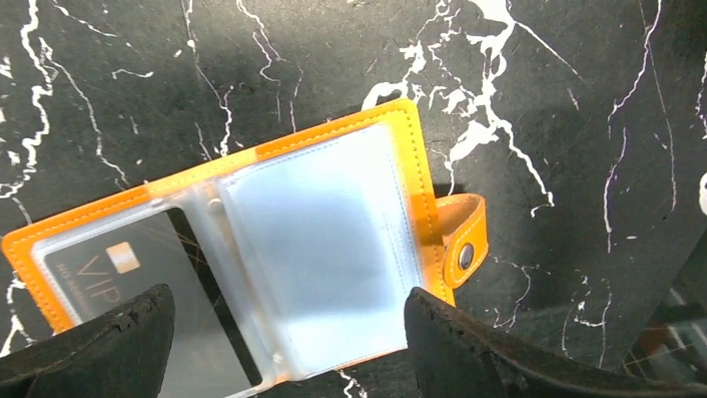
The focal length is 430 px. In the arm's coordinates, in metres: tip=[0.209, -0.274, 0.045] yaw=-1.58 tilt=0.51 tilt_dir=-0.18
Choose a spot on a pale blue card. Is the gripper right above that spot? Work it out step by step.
Pale blue card: at (318, 236)
Spot straight below the gripper: (284, 274)
Gap right in the image ≈ 0.013 m
Gap up in the image ≈ 0.015 m
Image right, in the arm's axes = (cos(yaw), sin(yaw)) = (cos(-1.58), sin(-1.58)) = (-0.009, -1.000)
Image up, in the arm's axes = (-sin(yaw), cos(yaw)) = (1.000, -0.009)
Move = gap right * image right + gap up * image up = 0.013 * (-0.009, -1.000) + 0.015 * (1.000, -0.009) = (0.015, -0.013) m
Goal = tip + move = (0.209, -0.274) + (0.015, -0.013) = (0.224, -0.287) m
Distance to move = sqrt(0.015^2 + (-0.013)^2) = 0.01985 m
Lined up (within 0.02 m)? 0.01985 < 0.02, so yes
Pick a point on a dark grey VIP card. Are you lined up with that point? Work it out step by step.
Dark grey VIP card: at (110, 279)
Spot straight below the gripper: (284, 274)
Gap right in the image ≈ -0.065 m
Gap up in the image ≈ 0.000 m
Image right, in the arm's axes = (cos(yaw), sin(yaw)) = (cos(-1.58), sin(-1.58)) = (-0.009, -1.000)
Image up, in the arm's axes = (-sin(yaw), cos(yaw)) = (1.000, -0.009)
Move = gap right * image right + gap up * image up = -0.065 * (-0.009, -1.000) + 0.000 * (1.000, -0.009) = (0.001, 0.065) m
Goal = tip + move = (0.209, -0.274) + (0.001, 0.065) = (0.210, -0.209) m
Distance to move = sqrt(0.001^2 + 0.065^2) = 0.065 m
Lined up (within 0.02 m)? 0.065 >= 0.02, so no
